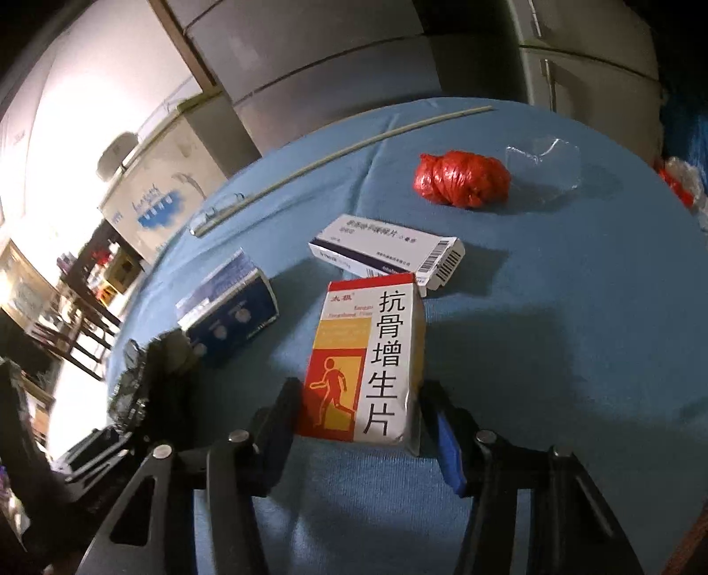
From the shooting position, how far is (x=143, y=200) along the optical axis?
0.958 m

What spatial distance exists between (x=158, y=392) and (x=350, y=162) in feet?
1.160

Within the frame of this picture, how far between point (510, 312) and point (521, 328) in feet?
0.042

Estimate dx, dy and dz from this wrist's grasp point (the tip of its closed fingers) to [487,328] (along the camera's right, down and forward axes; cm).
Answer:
(7.4, -2.6, 1.7)

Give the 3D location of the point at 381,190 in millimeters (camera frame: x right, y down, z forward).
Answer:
(25, -127, 267)

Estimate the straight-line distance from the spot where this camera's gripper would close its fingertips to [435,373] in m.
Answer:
0.044

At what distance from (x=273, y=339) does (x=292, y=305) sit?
0.105 feet

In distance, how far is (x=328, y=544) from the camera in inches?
4.09

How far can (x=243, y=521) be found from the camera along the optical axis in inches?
1.70

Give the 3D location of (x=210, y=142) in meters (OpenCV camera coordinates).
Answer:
(-0.548, -0.628, 0.762)

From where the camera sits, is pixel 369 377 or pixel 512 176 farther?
pixel 512 176

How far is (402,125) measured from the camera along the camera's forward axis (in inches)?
14.94

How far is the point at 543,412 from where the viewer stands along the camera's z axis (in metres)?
0.108

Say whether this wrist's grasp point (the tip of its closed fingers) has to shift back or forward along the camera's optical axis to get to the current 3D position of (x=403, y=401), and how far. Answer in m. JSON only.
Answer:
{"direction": "back", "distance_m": 0.035}

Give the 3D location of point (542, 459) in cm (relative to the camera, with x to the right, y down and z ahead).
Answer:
(5.7, 4.6, 6.0)

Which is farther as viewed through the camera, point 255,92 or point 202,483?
point 255,92

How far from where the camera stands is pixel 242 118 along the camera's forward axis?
60.1 cm

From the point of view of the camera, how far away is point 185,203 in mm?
975

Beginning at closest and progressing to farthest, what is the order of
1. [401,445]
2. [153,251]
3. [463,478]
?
[463,478] < [401,445] < [153,251]

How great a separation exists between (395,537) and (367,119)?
2.051 ft

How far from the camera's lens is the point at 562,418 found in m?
0.101

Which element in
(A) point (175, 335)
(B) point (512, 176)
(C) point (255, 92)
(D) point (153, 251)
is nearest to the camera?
(A) point (175, 335)

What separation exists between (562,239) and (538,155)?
0.501ft

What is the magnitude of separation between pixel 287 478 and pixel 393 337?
0.107 meters

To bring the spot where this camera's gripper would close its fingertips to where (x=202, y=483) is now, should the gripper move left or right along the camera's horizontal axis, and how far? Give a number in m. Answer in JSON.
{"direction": "left", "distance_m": 0.049}

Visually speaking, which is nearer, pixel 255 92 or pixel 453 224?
pixel 453 224

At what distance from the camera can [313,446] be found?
142 millimetres
